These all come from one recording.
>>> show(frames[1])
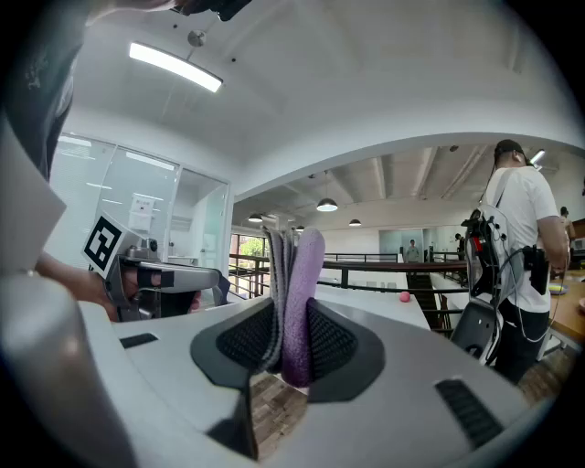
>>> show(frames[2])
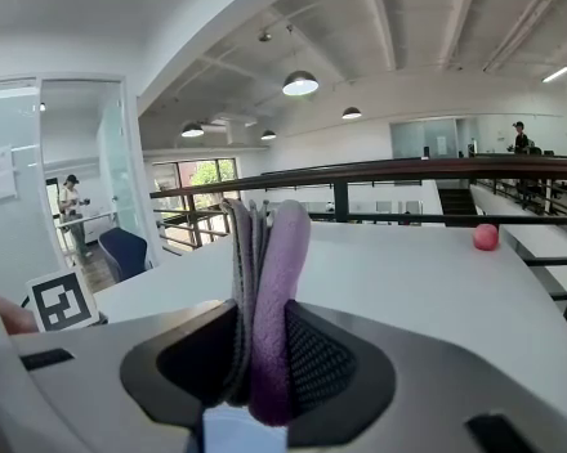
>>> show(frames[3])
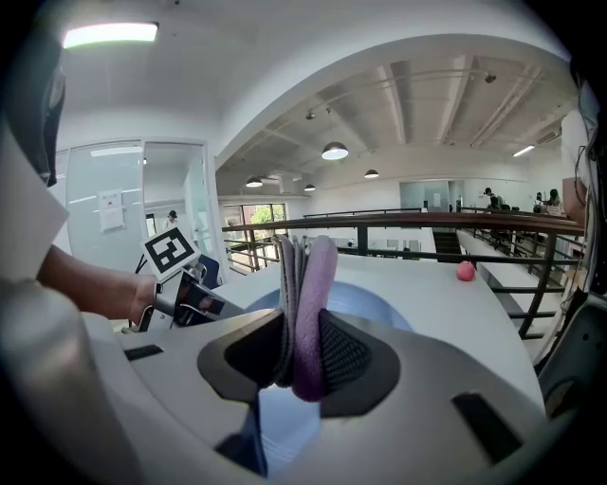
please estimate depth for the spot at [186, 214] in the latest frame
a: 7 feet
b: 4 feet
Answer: a
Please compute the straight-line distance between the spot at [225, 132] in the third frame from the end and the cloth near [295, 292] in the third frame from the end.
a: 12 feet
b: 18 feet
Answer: a
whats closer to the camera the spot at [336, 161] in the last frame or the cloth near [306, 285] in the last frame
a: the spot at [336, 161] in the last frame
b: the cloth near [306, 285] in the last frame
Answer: b
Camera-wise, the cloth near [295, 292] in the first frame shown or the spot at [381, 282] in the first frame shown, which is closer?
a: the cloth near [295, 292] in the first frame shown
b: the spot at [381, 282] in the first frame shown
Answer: a
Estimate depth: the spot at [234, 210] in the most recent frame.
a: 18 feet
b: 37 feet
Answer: a
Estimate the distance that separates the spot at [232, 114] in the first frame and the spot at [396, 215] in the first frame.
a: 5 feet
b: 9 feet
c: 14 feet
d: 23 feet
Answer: d
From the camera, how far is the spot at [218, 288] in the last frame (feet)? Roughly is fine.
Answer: 2 feet
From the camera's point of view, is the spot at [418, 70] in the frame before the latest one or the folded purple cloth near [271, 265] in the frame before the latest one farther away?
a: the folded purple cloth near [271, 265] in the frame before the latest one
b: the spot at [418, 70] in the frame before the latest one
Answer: b
